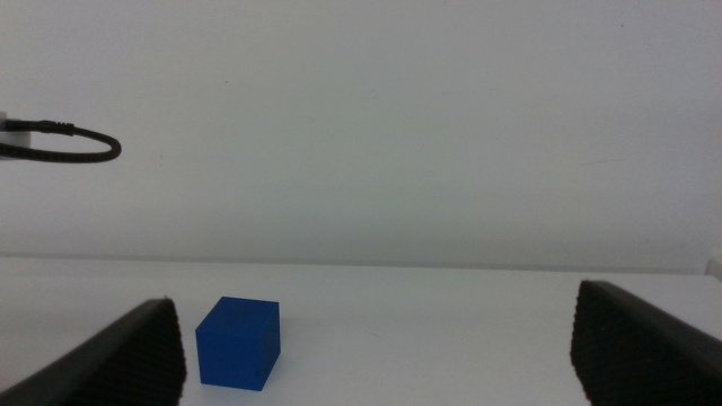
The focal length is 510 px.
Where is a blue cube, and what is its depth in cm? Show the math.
Position in the image: (239, 328)
Endpoints: (197, 339), (280, 347)
Span in pixels = √((280 - 197)² + (347 - 339)²) = 83 px
Real span ≈ 7.1 cm
Depth = focal length · real span / span in pixels = 510 · 7.1 / 83 = 43.6 cm
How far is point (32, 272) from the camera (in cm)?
57.2
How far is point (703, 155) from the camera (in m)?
0.60
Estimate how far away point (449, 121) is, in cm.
58.8
